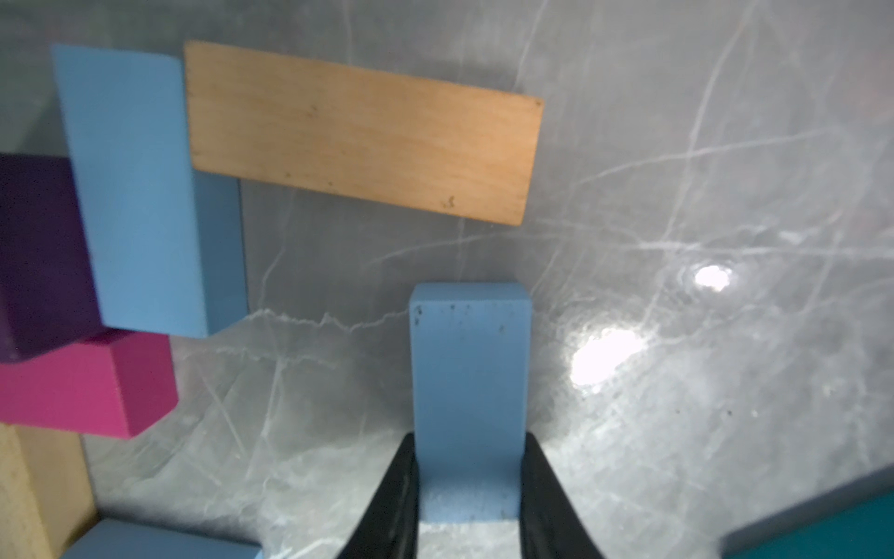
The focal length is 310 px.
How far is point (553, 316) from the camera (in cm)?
8.9
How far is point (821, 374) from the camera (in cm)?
8.7
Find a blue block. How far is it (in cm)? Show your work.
Position in the image: (470, 321)
Opposite edges: (414, 402), (526, 402)
Size in the image = 526 − 414 = 112 px
Real size ≈ 2.8 cm
Distance = focal length × real size ÷ size in the image = 310 × 2.8 ÷ 112 = 7.8 cm
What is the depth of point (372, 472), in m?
0.105
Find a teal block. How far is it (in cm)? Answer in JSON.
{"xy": [116, 540], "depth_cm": 10.9}
